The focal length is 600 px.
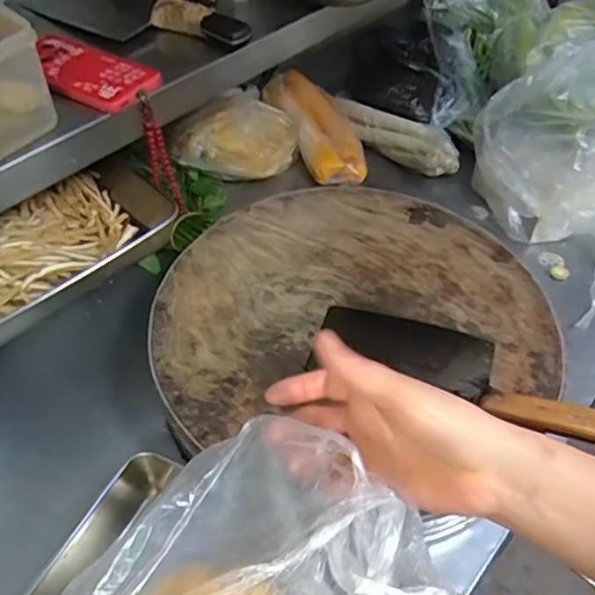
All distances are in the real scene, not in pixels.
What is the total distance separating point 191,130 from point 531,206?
20.24 inches

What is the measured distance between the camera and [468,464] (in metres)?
0.336

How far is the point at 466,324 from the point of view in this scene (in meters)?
0.686

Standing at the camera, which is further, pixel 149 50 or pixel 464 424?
pixel 149 50

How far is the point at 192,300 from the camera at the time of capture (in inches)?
27.59

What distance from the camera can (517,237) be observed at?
34.84 inches

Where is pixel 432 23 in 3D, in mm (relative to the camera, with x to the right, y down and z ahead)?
(247, -501, 1093)

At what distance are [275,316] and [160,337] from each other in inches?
5.14

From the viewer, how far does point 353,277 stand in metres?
0.726

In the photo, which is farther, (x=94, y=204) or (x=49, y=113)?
(x=94, y=204)

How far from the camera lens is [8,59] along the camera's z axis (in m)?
0.493

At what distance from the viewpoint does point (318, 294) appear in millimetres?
711

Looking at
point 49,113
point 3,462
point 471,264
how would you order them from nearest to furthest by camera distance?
point 49,113 < point 3,462 < point 471,264

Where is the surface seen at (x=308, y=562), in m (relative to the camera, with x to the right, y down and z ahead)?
(0.005, 0.134, 0.304)

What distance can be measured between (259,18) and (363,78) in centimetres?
33.8

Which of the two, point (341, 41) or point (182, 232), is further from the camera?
point (341, 41)

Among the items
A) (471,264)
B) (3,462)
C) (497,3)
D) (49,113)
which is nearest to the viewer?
(49,113)

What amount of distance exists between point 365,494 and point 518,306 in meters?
0.467

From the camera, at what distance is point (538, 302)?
0.713m

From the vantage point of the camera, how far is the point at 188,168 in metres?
0.926

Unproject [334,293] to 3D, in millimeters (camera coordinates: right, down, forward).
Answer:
(44, -4, 711)

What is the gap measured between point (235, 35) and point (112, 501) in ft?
1.689

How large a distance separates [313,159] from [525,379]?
498 mm
